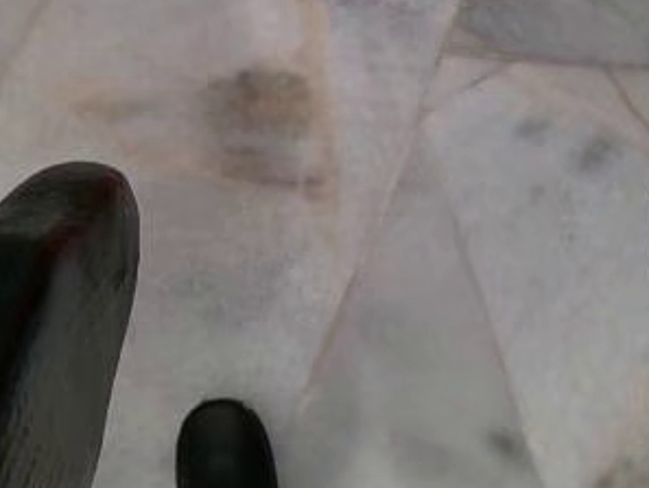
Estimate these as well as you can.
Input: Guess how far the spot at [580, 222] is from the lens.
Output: It's roughly 68.3 cm from the lens.
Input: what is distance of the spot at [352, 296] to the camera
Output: I'd estimate 67.8 cm.
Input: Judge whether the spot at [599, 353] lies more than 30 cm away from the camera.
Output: Yep.
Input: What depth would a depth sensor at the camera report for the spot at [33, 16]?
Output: 70.5 cm or so.
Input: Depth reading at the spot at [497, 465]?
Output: The depth is 66.7 cm.
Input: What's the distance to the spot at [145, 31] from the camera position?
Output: Around 70.2 cm.
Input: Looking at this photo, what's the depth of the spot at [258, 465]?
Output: About 64.2 cm from the camera.
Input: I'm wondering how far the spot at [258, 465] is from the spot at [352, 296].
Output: Estimated: 13.9 cm.
